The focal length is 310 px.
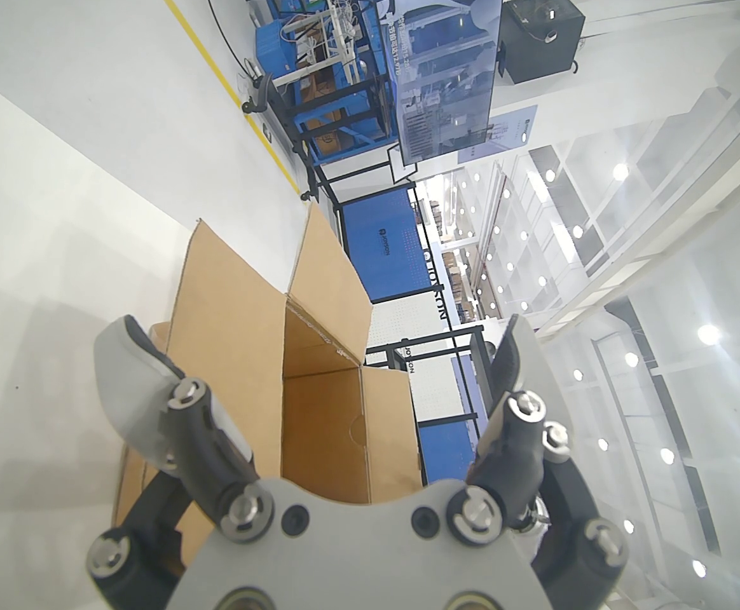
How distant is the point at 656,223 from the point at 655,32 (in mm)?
2143

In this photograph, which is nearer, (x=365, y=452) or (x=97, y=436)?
(x=97, y=436)

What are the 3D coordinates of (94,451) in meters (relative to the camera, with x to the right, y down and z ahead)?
(-0.229, 0.122, 0.232)

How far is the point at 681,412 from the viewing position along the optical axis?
3911 millimetres

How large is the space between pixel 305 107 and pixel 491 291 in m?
4.423

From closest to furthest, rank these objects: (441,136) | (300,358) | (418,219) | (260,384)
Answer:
(260,384) < (300,358) < (441,136) < (418,219)

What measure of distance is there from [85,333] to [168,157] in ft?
4.495

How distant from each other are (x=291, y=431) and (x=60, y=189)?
46.2cm

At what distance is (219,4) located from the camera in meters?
2.030

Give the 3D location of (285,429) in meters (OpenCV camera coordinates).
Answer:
(-0.154, 0.226, 0.543)

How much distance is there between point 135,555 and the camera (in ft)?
0.194

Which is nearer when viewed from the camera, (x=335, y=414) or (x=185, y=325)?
(x=185, y=325)

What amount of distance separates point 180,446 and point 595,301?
5.928 metres

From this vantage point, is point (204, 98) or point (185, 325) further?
point (204, 98)

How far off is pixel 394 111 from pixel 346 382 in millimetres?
2575

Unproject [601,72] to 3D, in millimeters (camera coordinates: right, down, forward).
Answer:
(2398, -2400, 2981)

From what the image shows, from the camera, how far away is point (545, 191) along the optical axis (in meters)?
4.917

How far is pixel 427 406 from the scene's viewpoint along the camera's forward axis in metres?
3.068

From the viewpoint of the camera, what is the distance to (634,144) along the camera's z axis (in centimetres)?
382.0

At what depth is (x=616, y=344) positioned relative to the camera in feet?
15.383

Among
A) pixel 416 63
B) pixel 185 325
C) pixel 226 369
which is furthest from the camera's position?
pixel 416 63

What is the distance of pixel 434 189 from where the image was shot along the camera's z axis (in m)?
4.717

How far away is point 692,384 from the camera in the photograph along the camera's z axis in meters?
3.778
